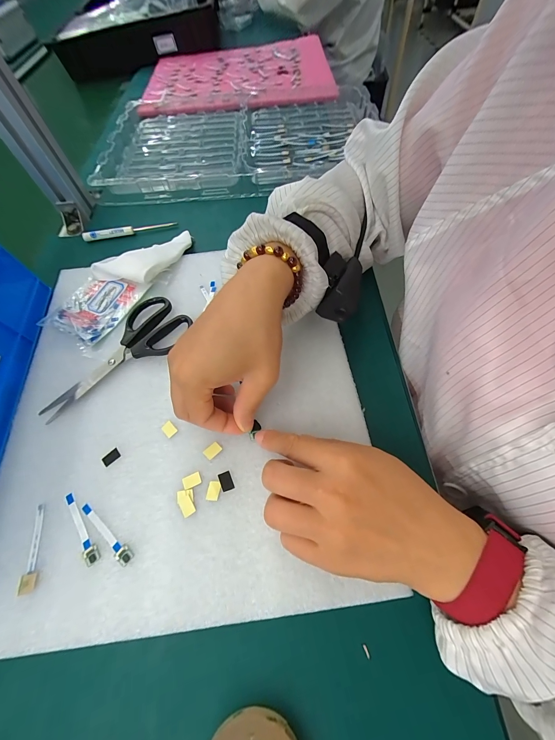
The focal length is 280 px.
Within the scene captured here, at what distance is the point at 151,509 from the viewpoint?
0.748 feet

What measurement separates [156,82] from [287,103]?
1.008 ft

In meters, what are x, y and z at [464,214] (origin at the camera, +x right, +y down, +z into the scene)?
(0.134, -0.111, 0.203)

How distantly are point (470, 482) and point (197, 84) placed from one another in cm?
84.6

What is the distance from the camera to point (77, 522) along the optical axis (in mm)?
227

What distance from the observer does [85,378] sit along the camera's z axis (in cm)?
28.7

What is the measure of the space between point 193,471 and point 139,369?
0.403 feet

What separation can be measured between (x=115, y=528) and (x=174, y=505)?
0.154 feet

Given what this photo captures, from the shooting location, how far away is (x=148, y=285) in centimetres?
33.8

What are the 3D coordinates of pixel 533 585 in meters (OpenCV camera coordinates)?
(0.140, 0.118, 0.155)

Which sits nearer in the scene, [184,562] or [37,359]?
[184,562]

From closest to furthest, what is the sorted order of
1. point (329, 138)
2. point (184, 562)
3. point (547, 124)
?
point (547, 124) < point (184, 562) < point (329, 138)

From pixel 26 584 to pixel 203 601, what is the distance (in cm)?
13.2

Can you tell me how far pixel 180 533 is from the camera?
22.0 cm

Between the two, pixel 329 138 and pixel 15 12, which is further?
pixel 15 12

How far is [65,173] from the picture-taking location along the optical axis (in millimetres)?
394

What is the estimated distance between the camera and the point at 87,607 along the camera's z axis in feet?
0.655

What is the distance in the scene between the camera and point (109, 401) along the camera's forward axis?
27.7cm

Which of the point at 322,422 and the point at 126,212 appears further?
the point at 126,212

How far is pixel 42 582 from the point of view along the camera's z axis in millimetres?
208

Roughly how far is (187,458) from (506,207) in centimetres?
30.0

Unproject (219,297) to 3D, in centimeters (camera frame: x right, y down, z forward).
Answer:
(-4.4, -5.5, 21.4)

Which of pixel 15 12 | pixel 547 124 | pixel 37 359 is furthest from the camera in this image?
pixel 15 12
